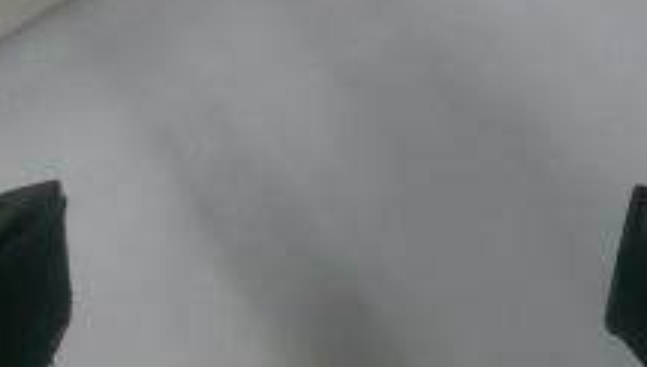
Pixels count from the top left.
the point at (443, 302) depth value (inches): 8.0
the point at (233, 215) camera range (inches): 8.0
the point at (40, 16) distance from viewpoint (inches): 8.2
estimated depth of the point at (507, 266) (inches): 8.1
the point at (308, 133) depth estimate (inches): 8.2
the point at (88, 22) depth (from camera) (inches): 8.2
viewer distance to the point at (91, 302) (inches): 7.6
